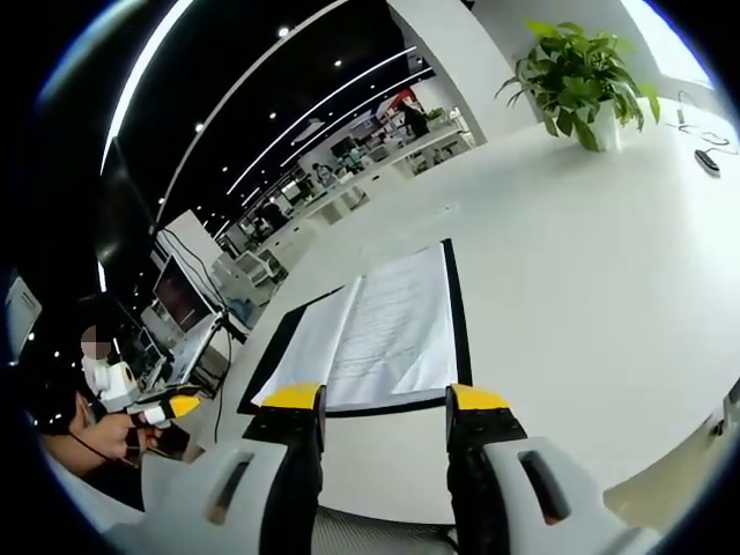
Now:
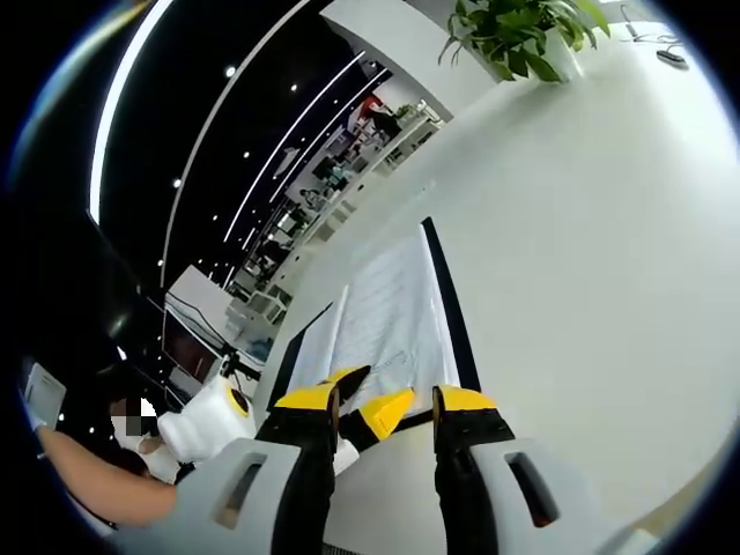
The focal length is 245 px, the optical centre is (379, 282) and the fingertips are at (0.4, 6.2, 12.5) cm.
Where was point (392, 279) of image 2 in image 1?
[408, 285]
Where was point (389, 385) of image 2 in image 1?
[396, 373]
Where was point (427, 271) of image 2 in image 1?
[442, 287]
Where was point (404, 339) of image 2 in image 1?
[414, 338]
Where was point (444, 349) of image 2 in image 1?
[449, 354]
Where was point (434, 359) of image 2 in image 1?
[439, 359]
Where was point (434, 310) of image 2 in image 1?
[445, 321]
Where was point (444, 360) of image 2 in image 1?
[448, 362]
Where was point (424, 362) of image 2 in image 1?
[430, 360]
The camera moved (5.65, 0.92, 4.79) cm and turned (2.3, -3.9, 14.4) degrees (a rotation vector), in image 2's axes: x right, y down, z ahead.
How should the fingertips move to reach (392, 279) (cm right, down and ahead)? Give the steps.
Same point in image 1: (408, 285)
Lens distortion: small
With the camera's turn undone = (408, 285) rotated by (-2.3, 3.9, -14.4) degrees = (426, 285)
Disparity in x = 426 - 392 = 34 px
Pixels from centre = 426 - 379 = 47 px
Depth = (focal length * move right - pixels from centre * move ahead) / disparity = (245 * 5.65 - 47 * 4.79) / 34 = (1384.25 - 225.13) / 34 = 1159.12 / 34 = 34.1 cm
Right of the camera = (x - centre x) * depth / focal length = (392 - 379) * 34.1 / 245 = 1.8 cm
Down from the camera = (y - centre y) * depth / focal length = (279 - 282) * 34.1 / 245 = -0.4 cm
Offset = (right, down, depth) - fingertips = (1.8, -0.4, 34.1) - (0.4, 6.2, 12.5) = (1.4, -6.6, 21.6) cm
Would closing now pinch that exact spot? no
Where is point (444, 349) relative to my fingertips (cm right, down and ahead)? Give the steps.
Same point in image 1: (449, 354)
Lens distortion: too large to triangulate
Depth by eye ≈ 18.9 cm
Right of the camera ≈ 5.3 cm
Down from the camera ≈ 5.5 cm
Offset = (right, down, depth) - fingertips = (5.3, 5.5, 18.9) - (0.4, 6.2, 12.5) = (4.9, -0.7, 6.4) cm
Would closing now pinch that exact spot? no
